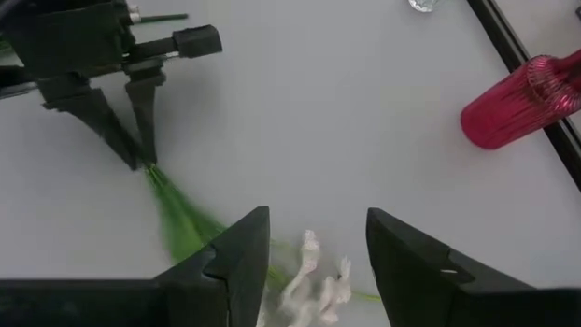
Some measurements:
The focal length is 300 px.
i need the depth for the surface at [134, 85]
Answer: 22.4 cm
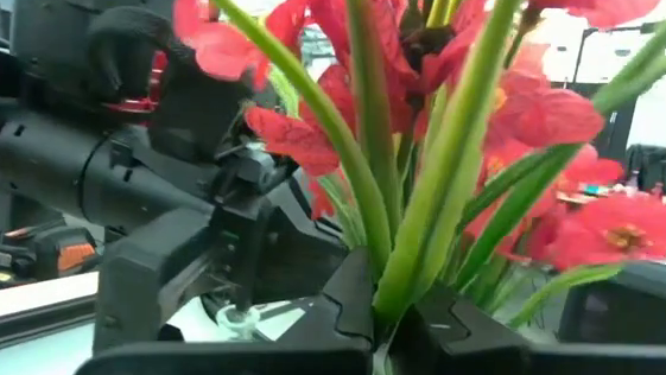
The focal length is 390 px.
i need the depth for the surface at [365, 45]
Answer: 8.0 cm
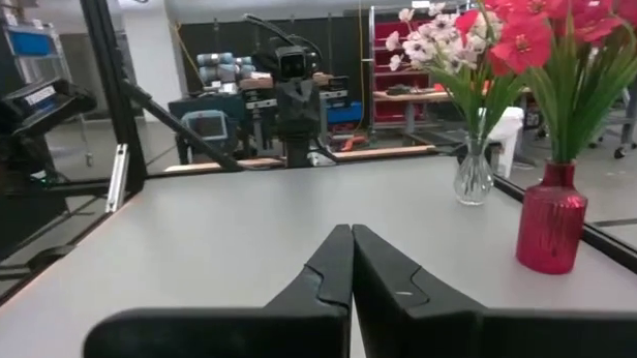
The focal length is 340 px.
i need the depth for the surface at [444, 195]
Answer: 59.8 cm
